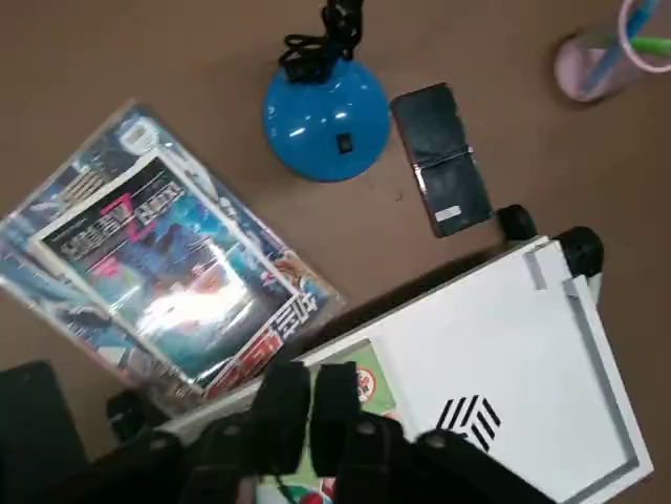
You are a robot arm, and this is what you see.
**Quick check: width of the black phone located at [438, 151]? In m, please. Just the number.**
0.075

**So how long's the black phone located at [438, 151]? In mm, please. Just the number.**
167

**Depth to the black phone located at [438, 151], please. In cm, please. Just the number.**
46.8

